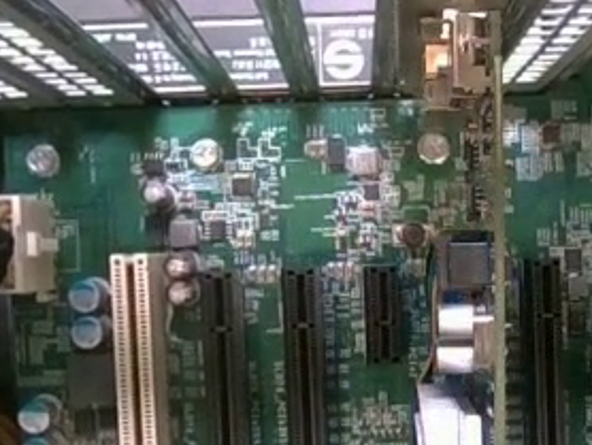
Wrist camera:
point [239, 45] depth value (metres): 0.174
distance from camera to the gpu at [456, 420] (metres): 0.135
camera-to-point [365, 348] distance (metres): 0.214
depth reading for point [30, 179] (metres): 0.224
camera-to-point [1, 343] distance (metres): 0.218
depth of point [188, 384] (metres): 0.216
depth to point [556, 73] (metres): 0.195
point-to-point distance point [324, 75]–the gpu at [456, 420] (metres): 0.094
